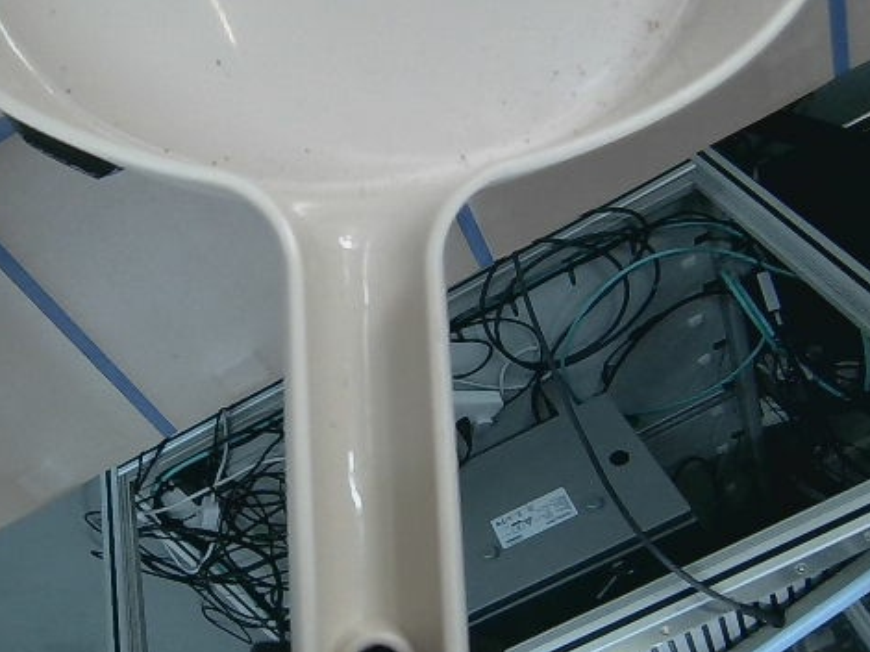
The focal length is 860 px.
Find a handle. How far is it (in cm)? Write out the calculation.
Position in the image: (371, 438)
Edge pixels: (291, 518), (457, 511)
Size in the image = √((457 - 291)² + (518 - 511)²) = 166 px
Physical size ≈ 2.9 cm
Distance from the camera = focal length × physical size / size in the image = 860 × 2.9 / 166 = 15.0 cm
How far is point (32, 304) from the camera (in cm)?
52.4
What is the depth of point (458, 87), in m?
0.215
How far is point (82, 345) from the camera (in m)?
0.551
